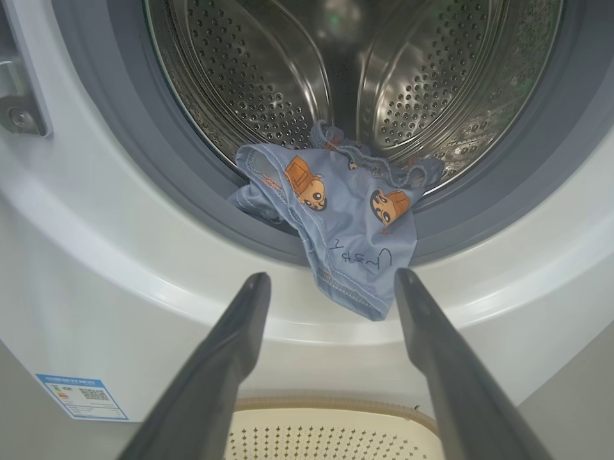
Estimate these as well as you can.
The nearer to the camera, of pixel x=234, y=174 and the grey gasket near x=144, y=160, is the grey gasket near x=144, y=160.
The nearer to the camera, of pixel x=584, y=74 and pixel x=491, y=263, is pixel x=584, y=74.
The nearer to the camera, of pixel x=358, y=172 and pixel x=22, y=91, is pixel x=22, y=91.
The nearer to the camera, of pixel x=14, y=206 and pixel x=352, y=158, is pixel x=14, y=206.
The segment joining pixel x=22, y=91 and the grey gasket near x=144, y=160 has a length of 7 cm.
